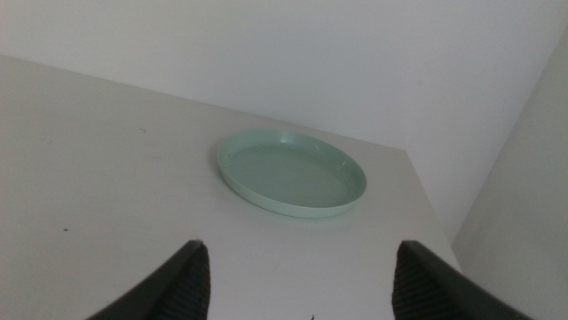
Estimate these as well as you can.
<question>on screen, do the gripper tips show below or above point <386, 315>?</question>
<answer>In the image, the gripper tips are above point <386, 315>.</answer>
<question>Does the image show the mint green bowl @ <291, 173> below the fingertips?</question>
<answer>No.</answer>
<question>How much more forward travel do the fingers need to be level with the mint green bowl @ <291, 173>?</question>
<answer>Around 14.6 in forward.</answer>
